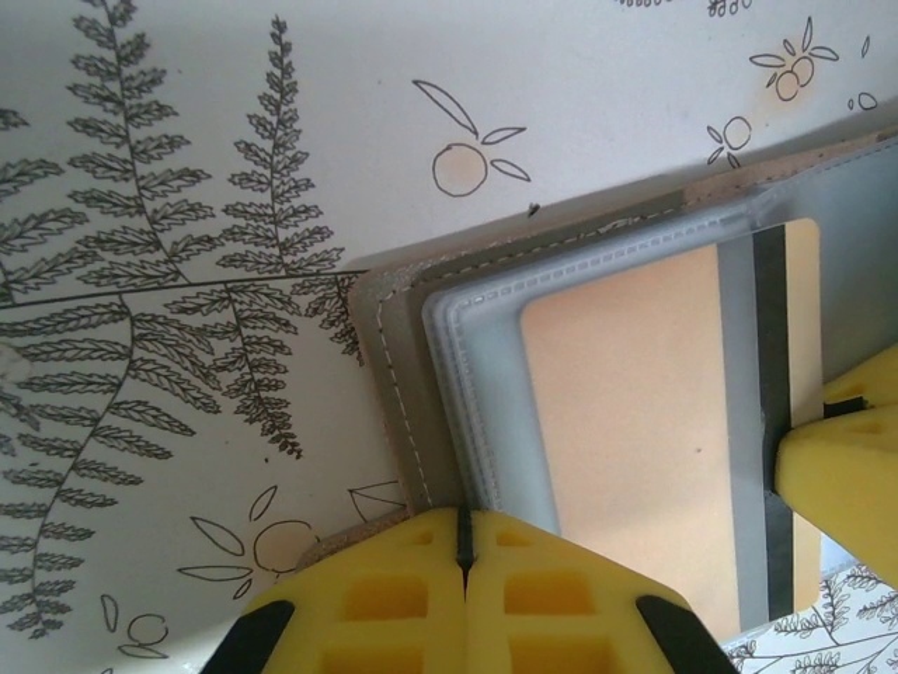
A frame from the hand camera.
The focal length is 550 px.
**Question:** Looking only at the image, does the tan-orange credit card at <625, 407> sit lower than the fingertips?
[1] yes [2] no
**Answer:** 2

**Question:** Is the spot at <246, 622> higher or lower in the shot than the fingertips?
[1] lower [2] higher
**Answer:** 1

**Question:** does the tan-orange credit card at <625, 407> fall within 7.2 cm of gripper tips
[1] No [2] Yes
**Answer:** 2

